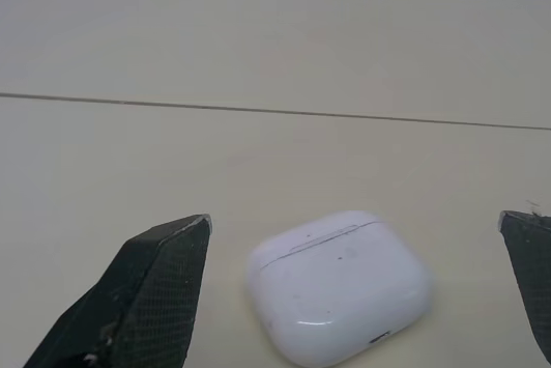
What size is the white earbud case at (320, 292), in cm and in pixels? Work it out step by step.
Physical span ≈ 5.8 cm
Endpoints: (261, 322), (408, 249)
Span in the image = √((408 - 261)² + (322 - 249)²) = 164 px
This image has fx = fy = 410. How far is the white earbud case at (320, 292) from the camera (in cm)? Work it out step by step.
Distance = focal length · physical span / span in the image = 410 · 5.8 / 164 = 14.5 cm
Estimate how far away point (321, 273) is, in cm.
13.7
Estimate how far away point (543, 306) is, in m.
0.082
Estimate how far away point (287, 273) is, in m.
0.136
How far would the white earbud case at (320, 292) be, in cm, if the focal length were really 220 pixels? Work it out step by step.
Distance = focal length · physical span / span in the image = 220 · 5.8 / 164 = 7.8 cm
